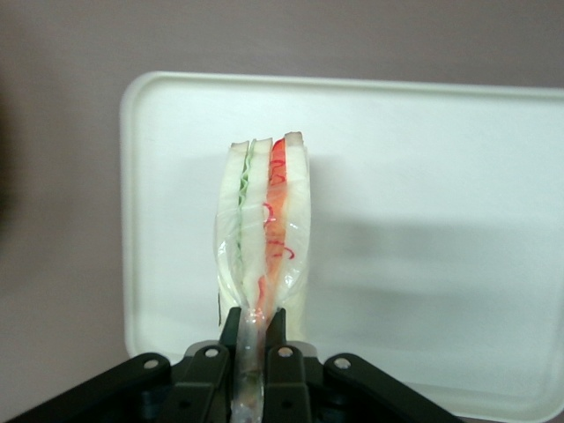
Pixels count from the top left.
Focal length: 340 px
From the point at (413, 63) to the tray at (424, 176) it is 3 inches.
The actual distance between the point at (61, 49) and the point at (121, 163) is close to 4 inches.
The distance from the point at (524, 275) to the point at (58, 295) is 16 inches.
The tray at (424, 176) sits 11 inches from the camera.
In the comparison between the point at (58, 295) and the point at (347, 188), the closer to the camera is the point at (347, 188).
